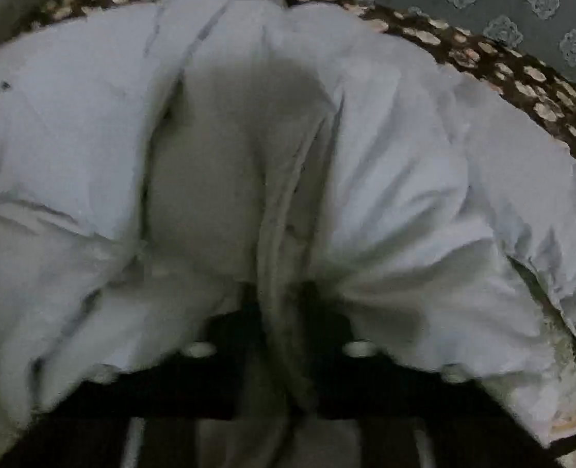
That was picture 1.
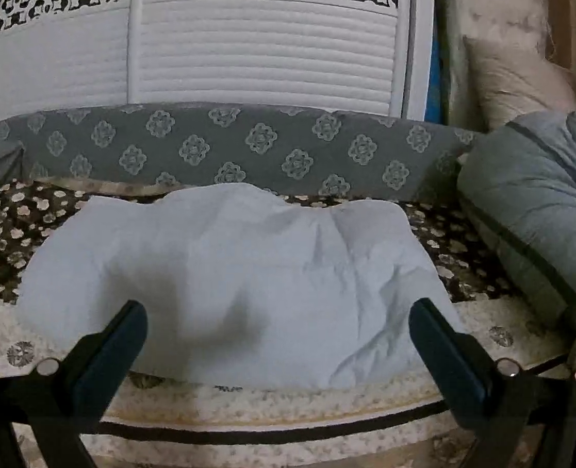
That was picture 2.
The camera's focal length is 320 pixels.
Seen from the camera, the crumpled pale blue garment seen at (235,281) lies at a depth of 32 centimetres.
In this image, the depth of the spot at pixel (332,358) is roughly 30 centimetres.
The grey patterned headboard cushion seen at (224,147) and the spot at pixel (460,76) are 95 centimetres apart.
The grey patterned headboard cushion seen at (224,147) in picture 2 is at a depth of 81 centimetres.
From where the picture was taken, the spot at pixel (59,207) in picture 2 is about 64 centimetres away.
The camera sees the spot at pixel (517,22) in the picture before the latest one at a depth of 38 centimetres.
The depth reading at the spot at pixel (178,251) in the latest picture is 33 centimetres.
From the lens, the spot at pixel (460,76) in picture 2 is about 100 centimetres away.
